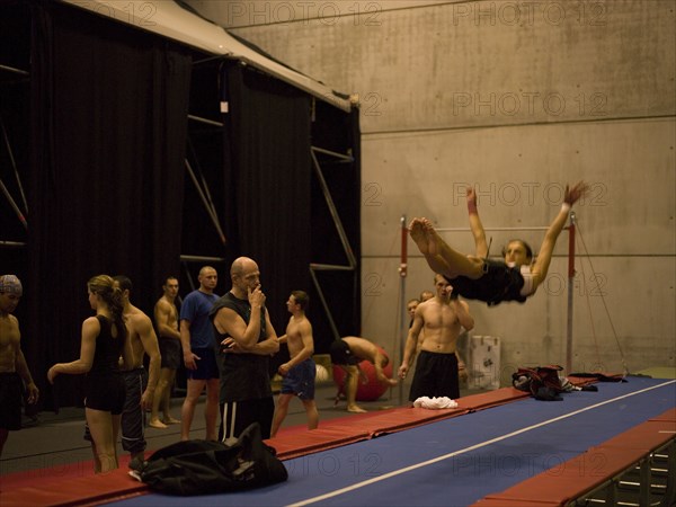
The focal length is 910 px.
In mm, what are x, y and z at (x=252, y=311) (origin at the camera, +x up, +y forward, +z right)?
(-361, 5645, -530)

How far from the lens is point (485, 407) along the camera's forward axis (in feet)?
25.5

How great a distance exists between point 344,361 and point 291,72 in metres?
4.82

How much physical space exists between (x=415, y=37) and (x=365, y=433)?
9.65m

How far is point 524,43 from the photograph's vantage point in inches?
542

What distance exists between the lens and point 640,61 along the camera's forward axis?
43.1ft

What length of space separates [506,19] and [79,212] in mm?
7502

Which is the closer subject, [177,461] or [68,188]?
[177,461]

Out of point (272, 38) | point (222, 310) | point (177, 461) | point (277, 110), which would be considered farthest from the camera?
point (272, 38)

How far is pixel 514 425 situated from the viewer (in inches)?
269

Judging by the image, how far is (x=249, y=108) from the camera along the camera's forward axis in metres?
12.3

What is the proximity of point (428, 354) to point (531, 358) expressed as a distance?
19.3ft

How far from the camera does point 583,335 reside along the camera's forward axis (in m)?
13.4

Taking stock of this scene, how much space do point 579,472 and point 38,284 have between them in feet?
20.0

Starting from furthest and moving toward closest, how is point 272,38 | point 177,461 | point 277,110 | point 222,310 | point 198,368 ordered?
1. point 272,38
2. point 277,110
3. point 198,368
4. point 222,310
5. point 177,461

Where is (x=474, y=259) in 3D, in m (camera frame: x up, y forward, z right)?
(-0.04, 5.62, 0.85)

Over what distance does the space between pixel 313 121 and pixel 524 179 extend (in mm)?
3453

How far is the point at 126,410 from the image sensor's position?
5.86 m

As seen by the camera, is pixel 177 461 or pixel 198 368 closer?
pixel 177 461

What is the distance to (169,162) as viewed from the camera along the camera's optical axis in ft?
35.4

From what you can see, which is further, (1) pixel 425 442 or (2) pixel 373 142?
(2) pixel 373 142

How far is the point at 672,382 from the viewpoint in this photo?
423 inches

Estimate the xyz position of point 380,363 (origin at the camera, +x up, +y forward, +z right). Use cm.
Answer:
(-138, 1136, 53)
